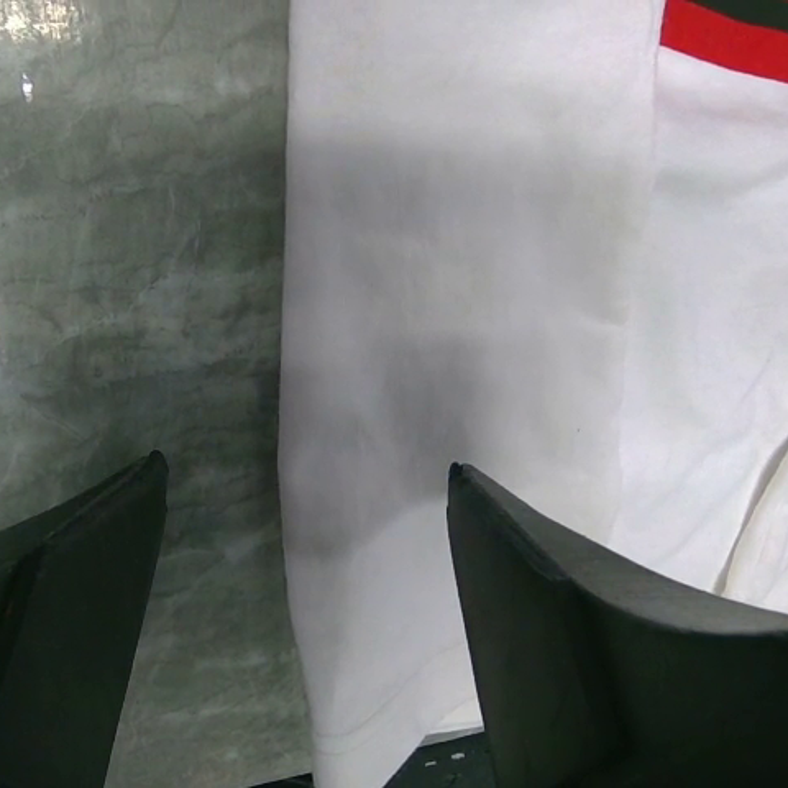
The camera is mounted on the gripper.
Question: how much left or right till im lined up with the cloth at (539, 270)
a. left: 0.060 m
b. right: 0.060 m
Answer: b

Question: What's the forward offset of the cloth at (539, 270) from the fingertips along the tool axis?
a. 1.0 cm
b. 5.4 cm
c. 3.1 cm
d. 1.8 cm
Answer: b

